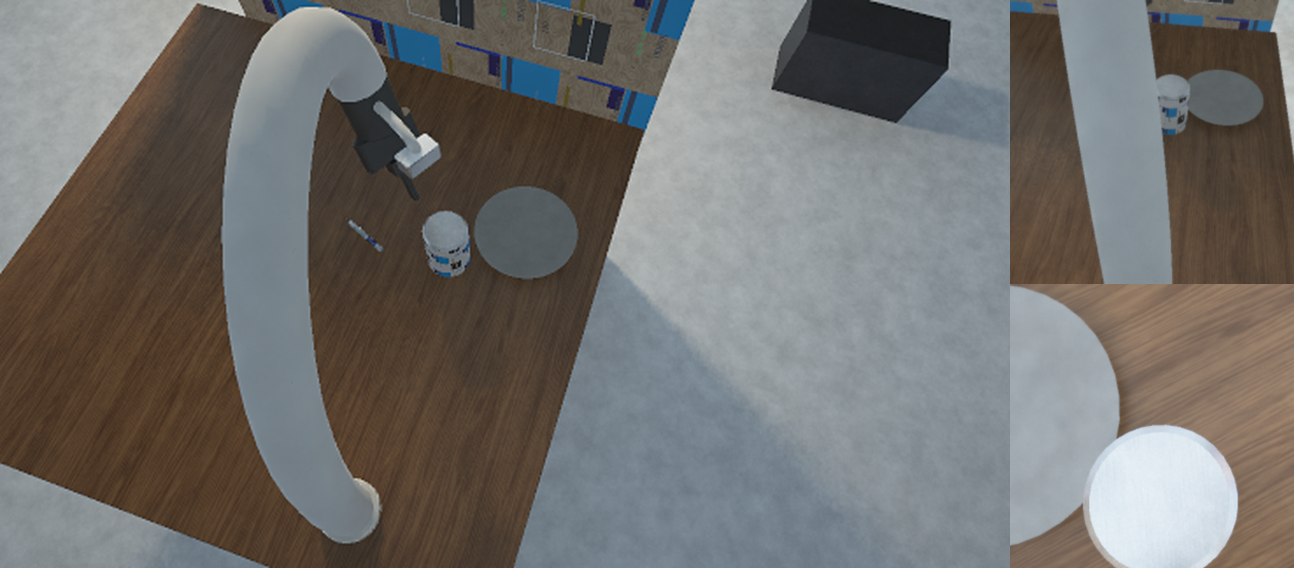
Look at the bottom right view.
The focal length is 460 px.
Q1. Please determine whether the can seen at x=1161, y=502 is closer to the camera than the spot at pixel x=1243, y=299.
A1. Yes.

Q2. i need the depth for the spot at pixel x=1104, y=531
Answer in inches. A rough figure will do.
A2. 9 in.

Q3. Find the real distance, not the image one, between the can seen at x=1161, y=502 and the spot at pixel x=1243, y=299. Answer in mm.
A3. 188 mm.

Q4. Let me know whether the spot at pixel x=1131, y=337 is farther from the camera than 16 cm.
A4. Yes.

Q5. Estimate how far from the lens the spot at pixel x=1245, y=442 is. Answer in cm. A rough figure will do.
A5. 32 cm.

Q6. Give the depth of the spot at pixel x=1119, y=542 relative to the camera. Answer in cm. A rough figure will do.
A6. 22 cm.

